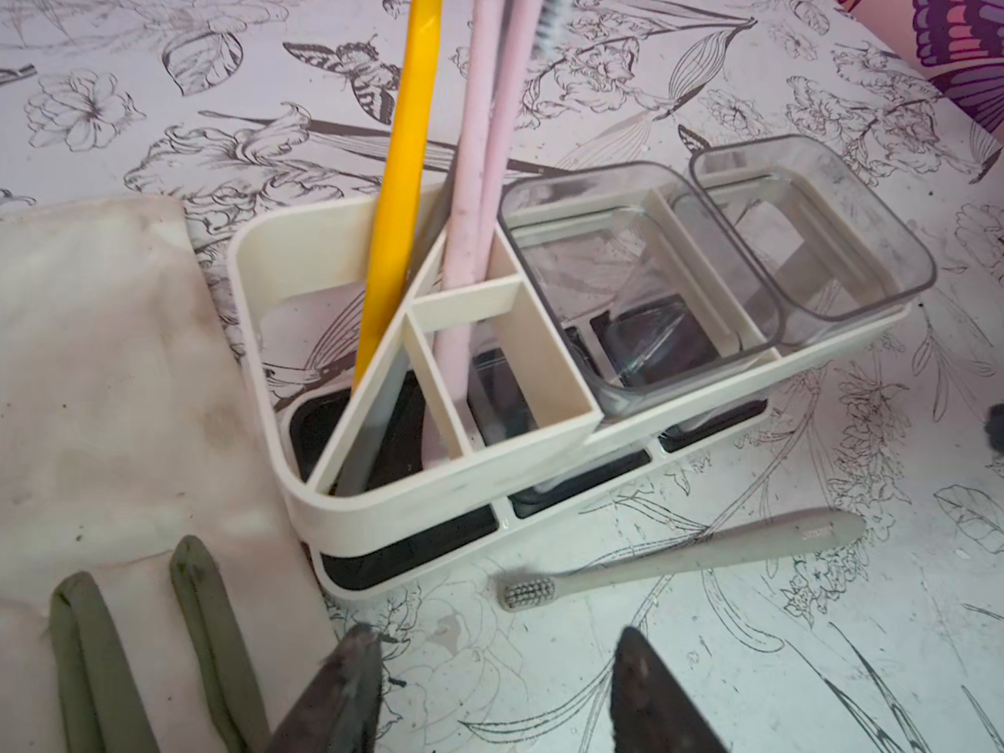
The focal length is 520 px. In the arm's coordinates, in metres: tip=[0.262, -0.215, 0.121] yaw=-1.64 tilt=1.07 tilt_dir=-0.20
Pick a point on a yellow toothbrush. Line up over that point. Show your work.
Yellow toothbrush: at (387, 244)
Going straight down, the gripper lands at: (432, 693)
Offset right in the picture ≈ -0.031 m
Offset up in the picture ≈ 0.091 m
Picture right, in the arm's axes = (cos(yaw), sin(yaw)) = (cos(-1.64), sin(-1.64)) = (-0.069, -0.998)
Picture up, in the arm's axes = (-sin(yaw), cos(yaw)) = (0.998, -0.069)
Move = offset right × picture right + offset up × picture up = -0.031 × (-0.069, -0.998) + 0.091 × (0.998, -0.069) = (0.093, 0.025) m
Target = tip + move = (0.262, -0.215) + (0.093, 0.025) = (0.355, -0.190) m
Length of the move = √(0.093² + 0.025²) = 0.096 m
Lined up before the move (within 0.02 m)? 0.096 ≥ 0.02, so no
